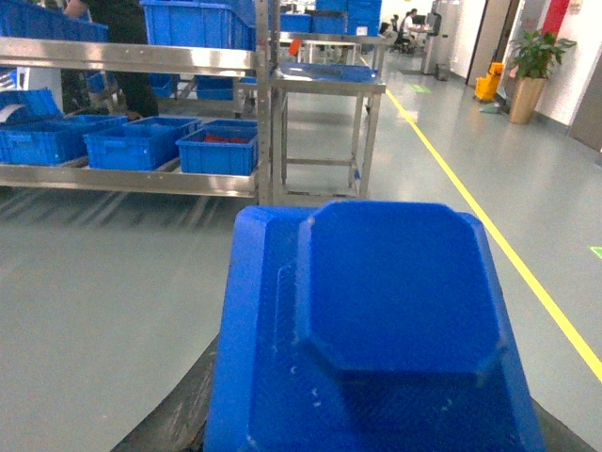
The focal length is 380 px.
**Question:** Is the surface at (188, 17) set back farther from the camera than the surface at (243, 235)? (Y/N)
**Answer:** Y

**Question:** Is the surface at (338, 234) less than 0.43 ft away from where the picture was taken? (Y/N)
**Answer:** Y

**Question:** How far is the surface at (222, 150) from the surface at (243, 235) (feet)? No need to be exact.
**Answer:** about 6 ft

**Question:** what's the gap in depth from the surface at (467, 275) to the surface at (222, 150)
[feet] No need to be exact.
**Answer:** about 6 ft

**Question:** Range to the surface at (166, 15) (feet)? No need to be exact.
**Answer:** about 5 ft

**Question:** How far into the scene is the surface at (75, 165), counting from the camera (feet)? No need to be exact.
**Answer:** about 6 ft

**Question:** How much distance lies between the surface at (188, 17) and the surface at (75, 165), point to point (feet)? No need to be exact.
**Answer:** about 3 ft

